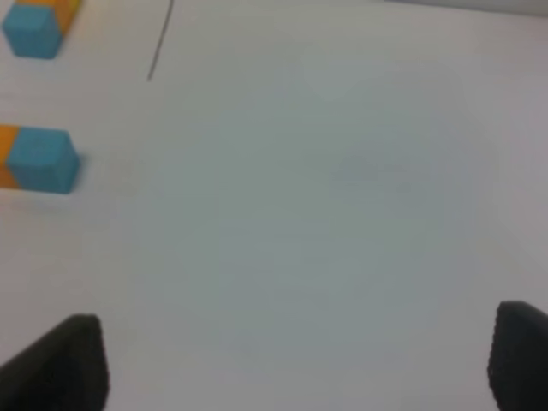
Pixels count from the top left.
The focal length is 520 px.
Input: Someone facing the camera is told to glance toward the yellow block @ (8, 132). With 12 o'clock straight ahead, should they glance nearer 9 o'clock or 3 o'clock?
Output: 3 o'clock
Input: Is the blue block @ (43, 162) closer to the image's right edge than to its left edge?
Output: no
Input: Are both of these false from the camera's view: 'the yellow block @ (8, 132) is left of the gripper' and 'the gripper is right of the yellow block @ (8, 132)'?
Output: no
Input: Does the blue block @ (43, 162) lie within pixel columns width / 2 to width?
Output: no
